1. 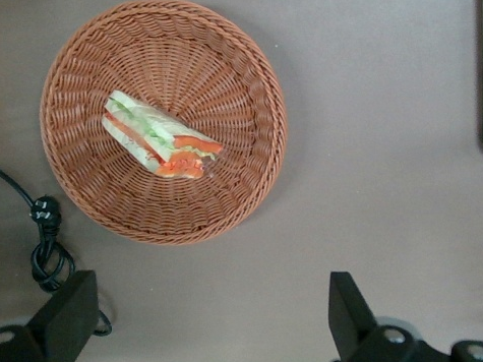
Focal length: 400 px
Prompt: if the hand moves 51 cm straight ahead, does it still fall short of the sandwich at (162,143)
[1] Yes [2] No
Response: [2] No

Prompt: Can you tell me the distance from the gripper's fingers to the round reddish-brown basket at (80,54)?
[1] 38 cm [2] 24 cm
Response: [1] 38 cm

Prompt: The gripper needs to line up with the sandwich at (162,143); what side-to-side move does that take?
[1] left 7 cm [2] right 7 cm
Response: [1] left 7 cm

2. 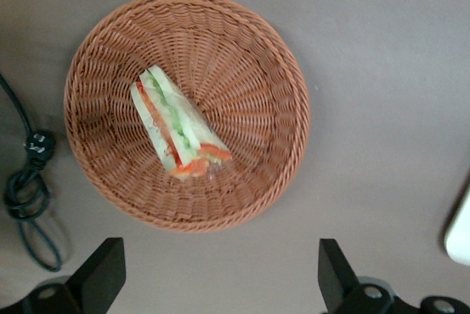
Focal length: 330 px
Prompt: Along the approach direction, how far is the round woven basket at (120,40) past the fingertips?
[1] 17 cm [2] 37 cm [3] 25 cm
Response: [3] 25 cm

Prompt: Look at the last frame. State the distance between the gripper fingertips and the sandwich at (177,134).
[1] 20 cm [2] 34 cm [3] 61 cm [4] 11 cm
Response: [1] 20 cm

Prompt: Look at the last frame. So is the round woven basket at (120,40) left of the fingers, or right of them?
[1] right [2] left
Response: [2] left

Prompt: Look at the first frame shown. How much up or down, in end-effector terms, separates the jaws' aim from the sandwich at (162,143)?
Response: up 2 cm

